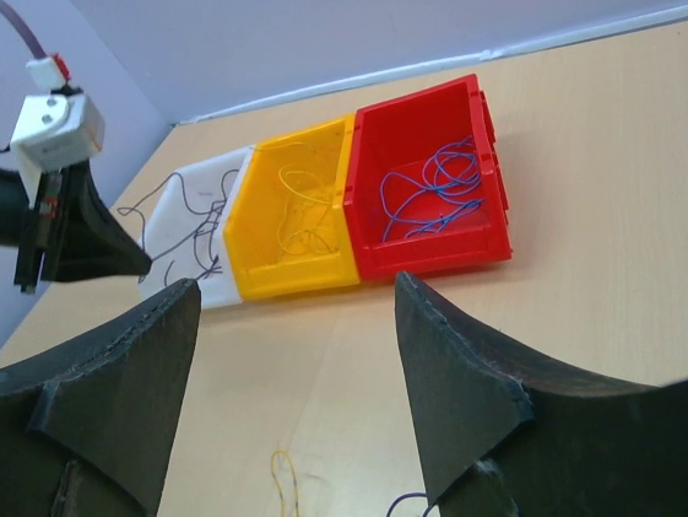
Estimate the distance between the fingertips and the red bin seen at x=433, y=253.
24.2 cm.
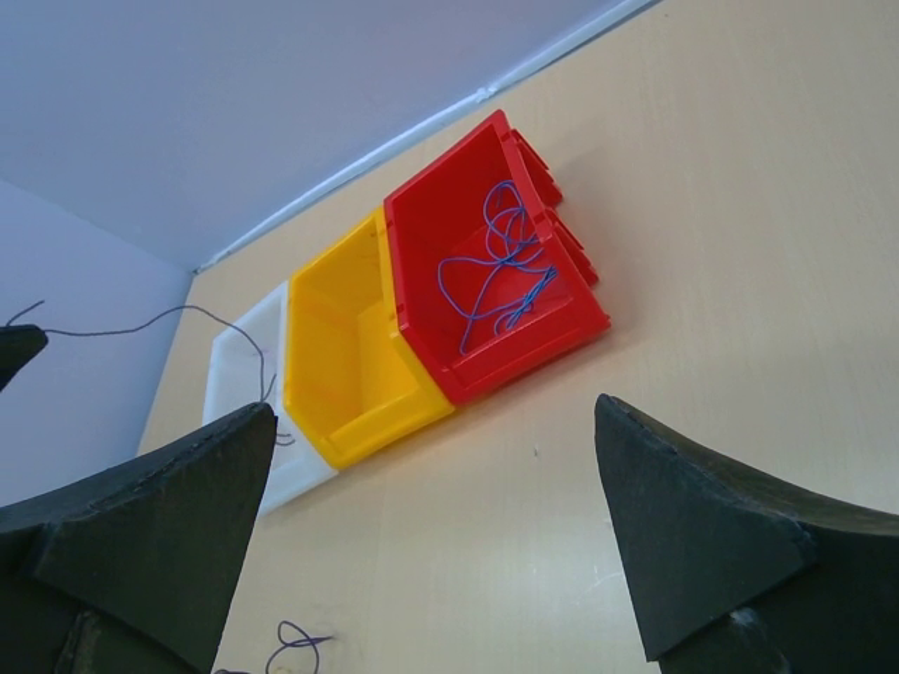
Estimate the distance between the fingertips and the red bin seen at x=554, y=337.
20.9 cm.
